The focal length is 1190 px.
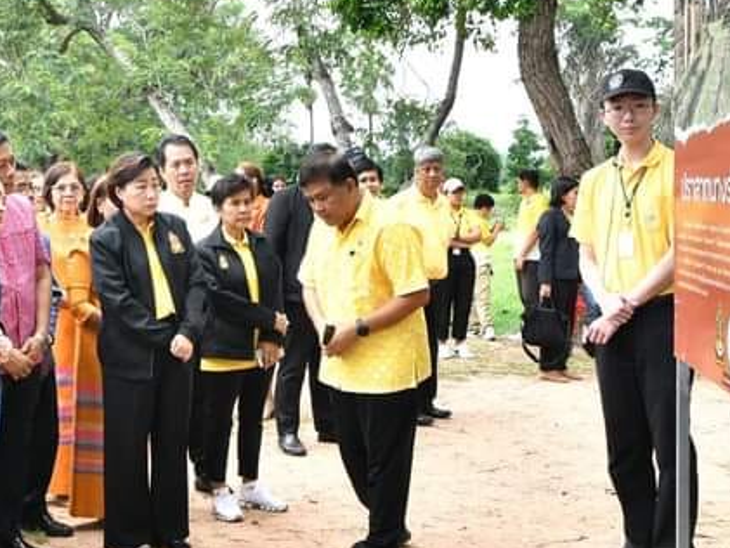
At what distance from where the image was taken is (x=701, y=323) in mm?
2811

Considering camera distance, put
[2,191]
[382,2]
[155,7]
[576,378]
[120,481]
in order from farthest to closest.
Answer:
[155,7] → [382,2] → [576,378] → [120,481] → [2,191]

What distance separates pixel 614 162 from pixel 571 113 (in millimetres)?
8958

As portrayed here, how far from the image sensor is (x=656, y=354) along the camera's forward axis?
4980mm

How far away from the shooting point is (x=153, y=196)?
215 inches

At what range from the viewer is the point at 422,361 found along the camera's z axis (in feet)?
17.3

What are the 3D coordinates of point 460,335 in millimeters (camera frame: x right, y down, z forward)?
(938, 619, 12103)

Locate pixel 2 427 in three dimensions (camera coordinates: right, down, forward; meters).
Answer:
(-1.67, 0.71, 5.33)

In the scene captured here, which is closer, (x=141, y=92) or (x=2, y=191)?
(x=2, y=191)

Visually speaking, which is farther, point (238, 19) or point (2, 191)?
point (238, 19)

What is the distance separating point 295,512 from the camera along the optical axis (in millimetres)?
6508

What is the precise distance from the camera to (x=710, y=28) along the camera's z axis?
277 centimetres

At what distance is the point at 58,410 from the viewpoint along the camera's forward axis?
624cm

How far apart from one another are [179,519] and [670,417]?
90.6 inches

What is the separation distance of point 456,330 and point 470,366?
1.90 ft

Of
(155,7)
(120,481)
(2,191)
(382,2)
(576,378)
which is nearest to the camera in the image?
(2,191)

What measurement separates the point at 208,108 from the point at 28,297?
13856 mm

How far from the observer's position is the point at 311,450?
808 cm

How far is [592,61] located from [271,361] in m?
50.2

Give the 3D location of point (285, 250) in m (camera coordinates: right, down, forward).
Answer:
(-0.49, -0.14, 7.23)

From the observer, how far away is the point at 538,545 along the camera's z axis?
5.85 metres

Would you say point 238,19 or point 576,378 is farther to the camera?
point 238,19

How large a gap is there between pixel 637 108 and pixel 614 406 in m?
1.25
